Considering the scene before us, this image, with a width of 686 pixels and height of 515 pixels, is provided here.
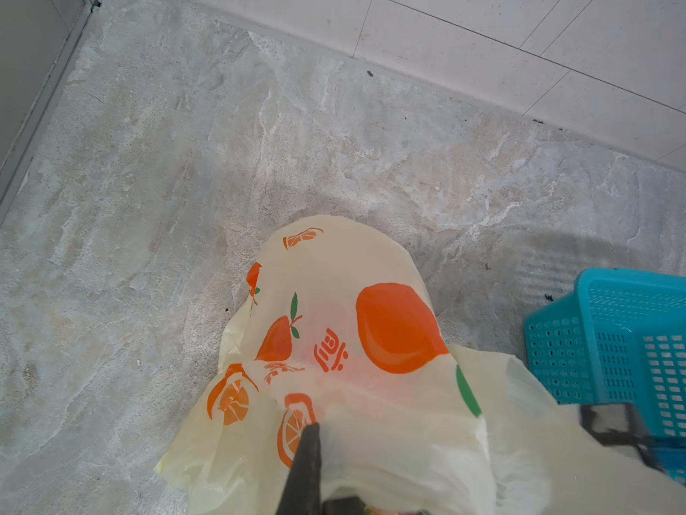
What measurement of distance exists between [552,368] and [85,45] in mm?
675

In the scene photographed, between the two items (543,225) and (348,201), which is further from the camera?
(543,225)

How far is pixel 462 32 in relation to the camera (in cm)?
44.0

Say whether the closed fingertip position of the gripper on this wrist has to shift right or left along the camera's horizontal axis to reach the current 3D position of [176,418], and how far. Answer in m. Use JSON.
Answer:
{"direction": "left", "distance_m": 0.158}

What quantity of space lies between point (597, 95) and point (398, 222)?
391 millimetres

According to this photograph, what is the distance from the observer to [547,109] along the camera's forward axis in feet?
1.72

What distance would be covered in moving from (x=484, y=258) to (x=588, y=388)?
17.4 cm

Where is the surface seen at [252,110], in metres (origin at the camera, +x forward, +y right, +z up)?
(0.381, -0.123, 0.183)

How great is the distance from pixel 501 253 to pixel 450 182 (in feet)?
0.39

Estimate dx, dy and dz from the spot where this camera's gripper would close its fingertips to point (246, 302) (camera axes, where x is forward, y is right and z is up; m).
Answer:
(0.216, -0.100, 0.006)

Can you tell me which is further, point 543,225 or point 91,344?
point 543,225

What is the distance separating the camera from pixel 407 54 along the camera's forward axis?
0.47 meters

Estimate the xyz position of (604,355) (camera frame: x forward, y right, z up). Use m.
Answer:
(0.431, 0.363, -0.130)

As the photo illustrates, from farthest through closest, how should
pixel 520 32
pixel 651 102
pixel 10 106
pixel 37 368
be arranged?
1. pixel 651 102
2. pixel 520 32
3. pixel 10 106
4. pixel 37 368

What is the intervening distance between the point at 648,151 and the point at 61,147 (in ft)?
2.98

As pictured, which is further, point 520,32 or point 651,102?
point 651,102

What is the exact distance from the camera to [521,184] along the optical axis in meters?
0.48

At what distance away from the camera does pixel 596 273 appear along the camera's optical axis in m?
0.34

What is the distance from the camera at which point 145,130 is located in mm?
335

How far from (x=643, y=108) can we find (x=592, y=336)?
1.359 feet

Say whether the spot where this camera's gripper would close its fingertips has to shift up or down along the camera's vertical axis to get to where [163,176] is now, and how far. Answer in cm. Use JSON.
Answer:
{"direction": "up", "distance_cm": 14.3}

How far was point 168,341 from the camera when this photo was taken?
28.4 centimetres

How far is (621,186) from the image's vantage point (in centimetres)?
54.5

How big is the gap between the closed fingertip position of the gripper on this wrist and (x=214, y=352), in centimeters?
24.2

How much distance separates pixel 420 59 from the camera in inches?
18.58

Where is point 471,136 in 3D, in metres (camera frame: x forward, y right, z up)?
(0.478, 0.200, 0.178)

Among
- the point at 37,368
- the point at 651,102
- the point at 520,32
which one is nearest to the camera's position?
the point at 37,368
